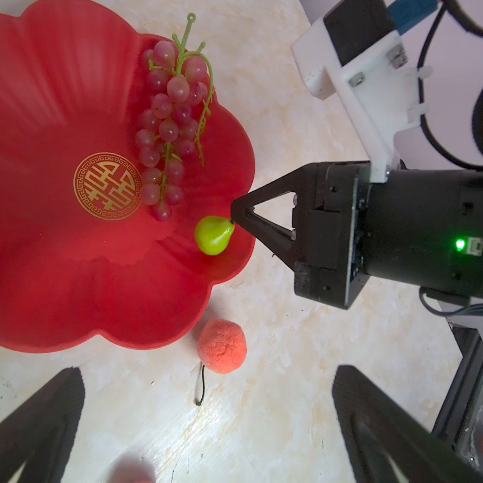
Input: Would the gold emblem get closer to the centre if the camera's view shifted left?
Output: Yes
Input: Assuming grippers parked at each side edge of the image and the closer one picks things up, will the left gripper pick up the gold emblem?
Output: Yes
